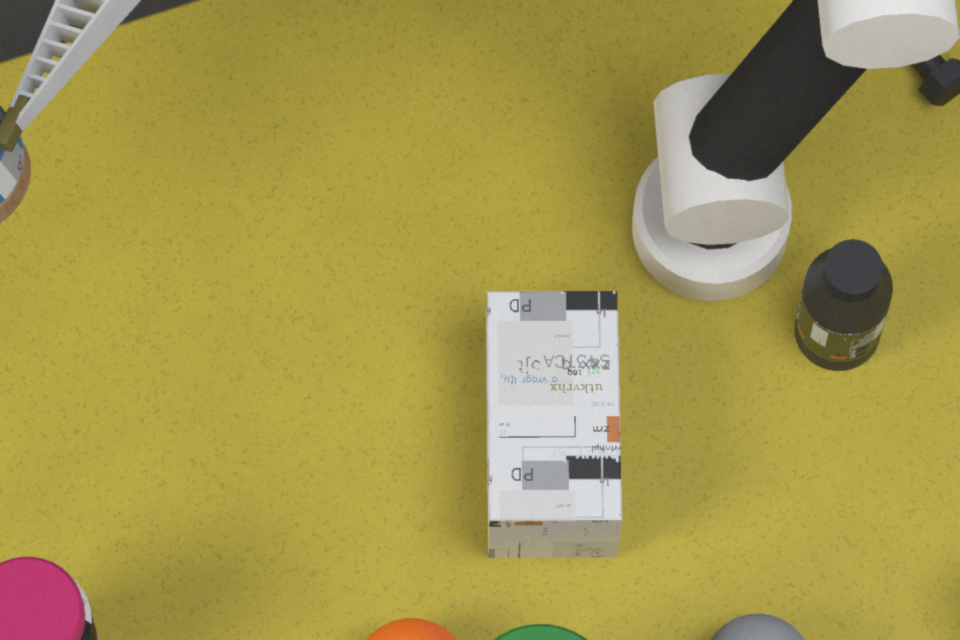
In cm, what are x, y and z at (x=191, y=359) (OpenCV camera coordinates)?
(-15.3, 2.1, 230.8)

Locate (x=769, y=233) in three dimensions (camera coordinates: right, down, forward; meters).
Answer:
(0.150, -0.045, 2.248)

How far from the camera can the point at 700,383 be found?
2.306 metres

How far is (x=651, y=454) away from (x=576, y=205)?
14.6 cm

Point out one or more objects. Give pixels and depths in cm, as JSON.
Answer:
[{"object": "bottle", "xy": [843, 306], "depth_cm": 223.6}]

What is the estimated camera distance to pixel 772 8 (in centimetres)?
238.0

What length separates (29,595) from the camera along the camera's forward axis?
212.9 centimetres

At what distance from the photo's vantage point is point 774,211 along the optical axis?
2.219m

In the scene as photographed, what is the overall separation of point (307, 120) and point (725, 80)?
257 millimetres

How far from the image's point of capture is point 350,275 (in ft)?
7.628

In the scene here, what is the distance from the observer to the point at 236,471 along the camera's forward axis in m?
2.287

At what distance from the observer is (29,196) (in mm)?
2339

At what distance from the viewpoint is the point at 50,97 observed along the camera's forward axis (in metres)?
2.120

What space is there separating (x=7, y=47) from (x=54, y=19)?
107.1 cm

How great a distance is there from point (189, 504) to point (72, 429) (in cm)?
7.5

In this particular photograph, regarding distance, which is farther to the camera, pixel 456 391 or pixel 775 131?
pixel 456 391
